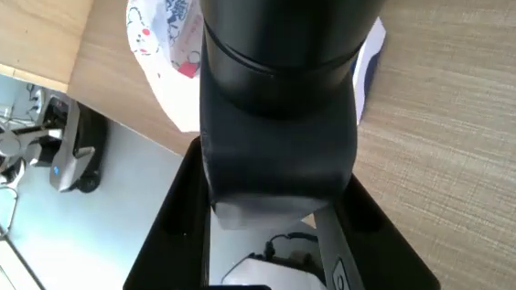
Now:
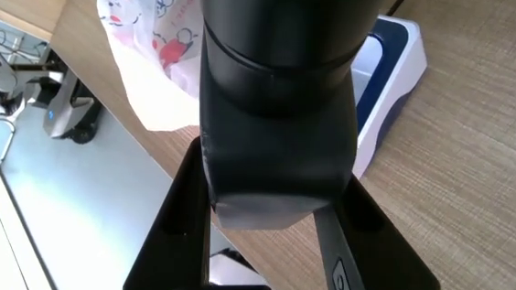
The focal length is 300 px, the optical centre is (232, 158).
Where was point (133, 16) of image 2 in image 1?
[154, 47]
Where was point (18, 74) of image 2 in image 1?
[21, 137]
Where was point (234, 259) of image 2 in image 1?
[260, 261]
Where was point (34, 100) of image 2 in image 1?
[36, 160]
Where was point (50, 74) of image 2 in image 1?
[50, 132]
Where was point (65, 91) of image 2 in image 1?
[66, 146]
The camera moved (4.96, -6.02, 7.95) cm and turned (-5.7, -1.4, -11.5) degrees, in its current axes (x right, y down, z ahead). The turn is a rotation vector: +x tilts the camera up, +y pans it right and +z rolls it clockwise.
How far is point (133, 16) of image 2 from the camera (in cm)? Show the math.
Match in image 1: (154, 47)
Lens distortion: small
Without the rotation = (154, 47) rotated by (5.7, 1.4, 11.5) degrees = (186, -1)
Parallax in x = 186 - 133 = 53 px
Pixels from centre = 186 - 232 = -46 px
Depth = (focal length * move right - pixels from centre * move ahead) / parallax = (300 * 4.96 - (-46) * 7.95) / 53 = (1488 - (-365.7)) / 53 = 1853.7 / 53 = 35.0 cm
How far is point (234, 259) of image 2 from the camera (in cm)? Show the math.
Match in image 1: (260, 261)
Lens distortion: small
Without the rotation = (260, 261) rotated by (5.7, 1.4, 11.5) degrees = (249, 233)
Parallax in y = 233 - 259 = -26 px
Pixels from centre = 233 - 158 = 75 px
Depth = (focal length * move down - pixels from centre * move ahead) / parallax = (300 * (-6.02) - 75 * 7.95) / (-26) = (-1806 - 596.25) / (-26) = -2402.25 / (-26) = 92.4 cm
